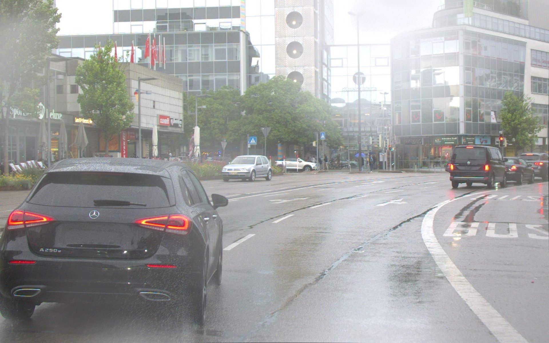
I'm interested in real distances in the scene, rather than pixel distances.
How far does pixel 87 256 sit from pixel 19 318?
0.68 meters

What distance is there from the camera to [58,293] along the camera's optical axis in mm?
7450

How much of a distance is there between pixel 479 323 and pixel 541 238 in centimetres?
1035

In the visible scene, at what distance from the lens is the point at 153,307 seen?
24.5ft

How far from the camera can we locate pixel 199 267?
7.58 metres

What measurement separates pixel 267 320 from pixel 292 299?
1.42 m

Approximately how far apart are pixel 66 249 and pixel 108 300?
19.8 inches

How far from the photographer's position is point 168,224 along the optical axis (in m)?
7.60

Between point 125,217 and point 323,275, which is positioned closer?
point 125,217

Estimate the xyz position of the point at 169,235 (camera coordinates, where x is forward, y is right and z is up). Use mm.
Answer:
(7567, -795, -520)

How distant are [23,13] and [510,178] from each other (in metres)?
25.2

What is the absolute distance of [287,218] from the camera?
23.0 metres

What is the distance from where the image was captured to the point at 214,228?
7.65 meters

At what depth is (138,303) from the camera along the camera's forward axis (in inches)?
295

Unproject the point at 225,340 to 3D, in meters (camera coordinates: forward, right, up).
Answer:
(7.57, -0.37, -1.33)

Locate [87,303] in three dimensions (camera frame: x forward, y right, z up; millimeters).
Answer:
(7458, -1413, -1027)

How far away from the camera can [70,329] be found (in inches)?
291

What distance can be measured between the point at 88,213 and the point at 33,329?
965 mm

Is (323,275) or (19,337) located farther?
(323,275)

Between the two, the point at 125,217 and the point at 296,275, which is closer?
the point at 125,217

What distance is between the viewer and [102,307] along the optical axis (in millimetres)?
7458
